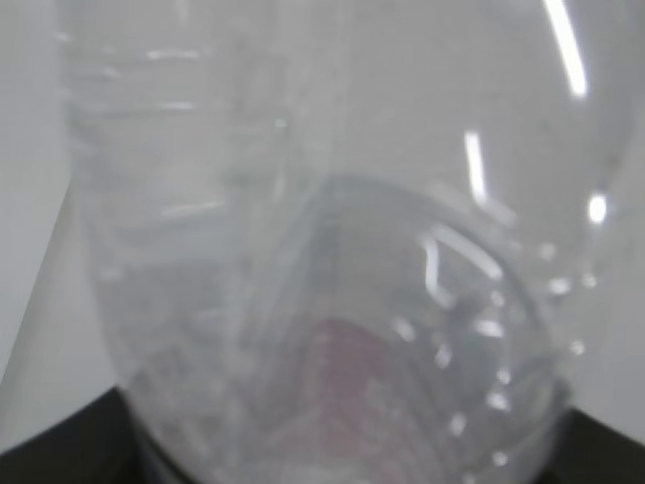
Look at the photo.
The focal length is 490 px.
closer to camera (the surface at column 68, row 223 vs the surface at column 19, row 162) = surface at column 19, row 162
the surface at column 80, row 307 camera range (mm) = 404
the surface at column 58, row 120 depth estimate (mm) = 372
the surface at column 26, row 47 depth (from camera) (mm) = 333
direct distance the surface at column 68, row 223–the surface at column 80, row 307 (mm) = 69
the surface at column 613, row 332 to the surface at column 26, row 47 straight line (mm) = 431
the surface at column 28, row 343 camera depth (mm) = 363
